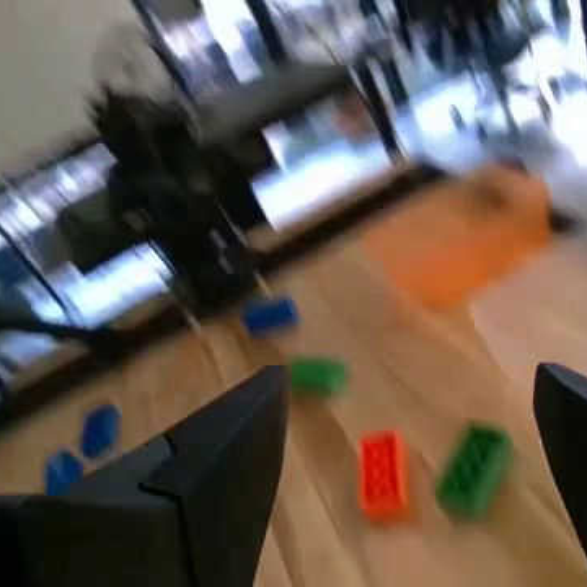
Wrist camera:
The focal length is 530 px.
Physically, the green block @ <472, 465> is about 0.071 meters in length.
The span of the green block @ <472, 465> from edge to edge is 0.040 meters.
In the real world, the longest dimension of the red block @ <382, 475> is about 0.068 meters.
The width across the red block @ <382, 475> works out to 0.038 meters.
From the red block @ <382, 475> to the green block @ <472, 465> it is 0.067 meters.
